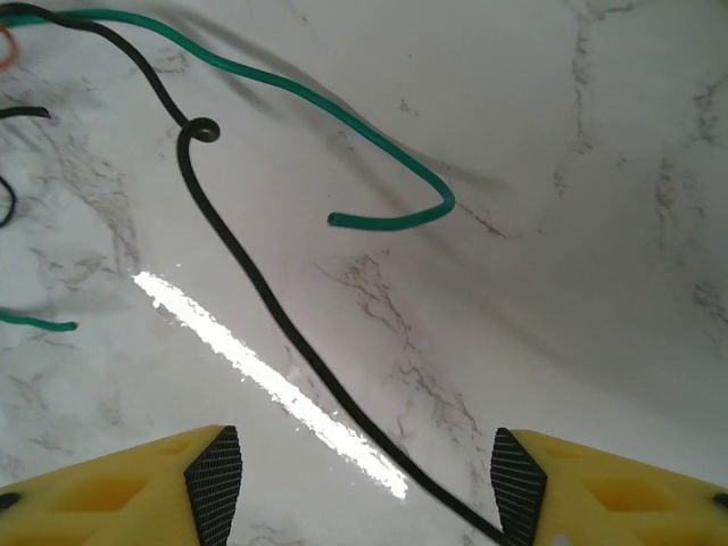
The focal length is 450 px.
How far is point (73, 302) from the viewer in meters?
0.15

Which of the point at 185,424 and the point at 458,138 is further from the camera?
the point at 185,424

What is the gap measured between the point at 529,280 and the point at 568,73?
0.06 metres

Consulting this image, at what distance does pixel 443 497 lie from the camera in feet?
0.47

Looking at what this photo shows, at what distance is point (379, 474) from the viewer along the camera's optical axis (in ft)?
0.48

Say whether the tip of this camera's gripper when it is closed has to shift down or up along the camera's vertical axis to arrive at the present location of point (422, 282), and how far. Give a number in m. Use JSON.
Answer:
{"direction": "up", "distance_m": 0.034}

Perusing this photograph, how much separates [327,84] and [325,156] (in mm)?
20

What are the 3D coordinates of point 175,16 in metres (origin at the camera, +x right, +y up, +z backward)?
(-0.056, 0.077, -0.132)

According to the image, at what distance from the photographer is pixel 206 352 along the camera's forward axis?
0.483 feet

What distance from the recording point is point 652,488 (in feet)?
0.22

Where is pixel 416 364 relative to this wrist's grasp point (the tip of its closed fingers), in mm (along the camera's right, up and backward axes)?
(16, 8, -45)

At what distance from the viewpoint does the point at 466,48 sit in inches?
4.81

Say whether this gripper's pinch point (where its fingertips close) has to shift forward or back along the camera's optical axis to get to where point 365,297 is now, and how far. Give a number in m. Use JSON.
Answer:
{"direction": "forward", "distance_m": 0.044}

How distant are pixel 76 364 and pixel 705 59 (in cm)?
21.1

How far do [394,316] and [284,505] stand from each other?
3.01 inches

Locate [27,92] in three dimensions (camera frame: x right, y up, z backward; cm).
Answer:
(-10.7, 5.9, -14.2)

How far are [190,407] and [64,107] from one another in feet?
0.34

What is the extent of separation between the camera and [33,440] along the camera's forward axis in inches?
6.39

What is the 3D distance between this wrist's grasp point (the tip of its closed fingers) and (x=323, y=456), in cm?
6.0

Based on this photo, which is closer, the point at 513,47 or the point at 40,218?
the point at 513,47

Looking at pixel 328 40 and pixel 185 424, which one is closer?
pixel 328 40

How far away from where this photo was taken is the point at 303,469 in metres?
0.15

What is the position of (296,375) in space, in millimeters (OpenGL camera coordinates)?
(-22, -32, -144)

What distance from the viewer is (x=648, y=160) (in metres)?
0.12

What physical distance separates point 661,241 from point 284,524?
0.15 meters
